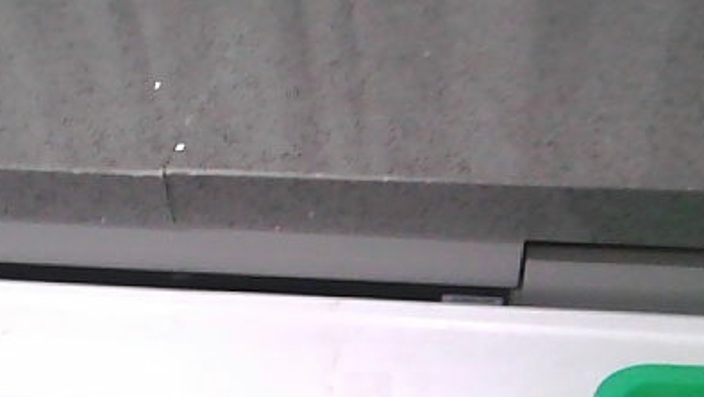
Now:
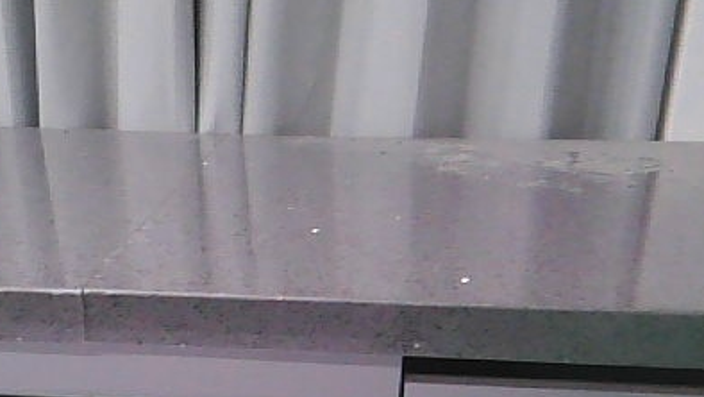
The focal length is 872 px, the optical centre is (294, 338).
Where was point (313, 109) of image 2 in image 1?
out of view
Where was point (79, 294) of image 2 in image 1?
[161, 175]
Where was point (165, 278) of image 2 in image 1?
[254, 147]
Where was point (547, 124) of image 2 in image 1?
out of view
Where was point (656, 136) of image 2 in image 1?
out of view
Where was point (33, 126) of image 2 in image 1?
out of view
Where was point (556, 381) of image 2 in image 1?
out of view
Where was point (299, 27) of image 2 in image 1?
out of view
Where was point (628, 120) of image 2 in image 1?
out of view
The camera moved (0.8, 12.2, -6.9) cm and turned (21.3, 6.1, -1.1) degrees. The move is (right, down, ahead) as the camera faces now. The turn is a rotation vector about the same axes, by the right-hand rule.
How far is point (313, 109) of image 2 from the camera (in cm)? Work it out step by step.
Same point in image 1: out of view, so can't triangulate
Estimated depth ≈ 97.9 cm
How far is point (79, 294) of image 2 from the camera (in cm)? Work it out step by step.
Same point in image 1: (161, 175)
Lens distortion: small
Corrected for the turn = (161, 175) rotated by (-21.3, -6.1, 1.1) degrees = (63, 500)
Disparity in y = 500 − 294 = 206 px
Pixels from centre = 500 − 338 = 162 px
Depth = (focal length × move down − pixels from centre × move ahead) / disparity = (872 × 12.2 − 162 × (-6.9)) / 206 = (10638.4 − (-1117.8)) / 206 = 11756.2 / 206 = 57.1 cm
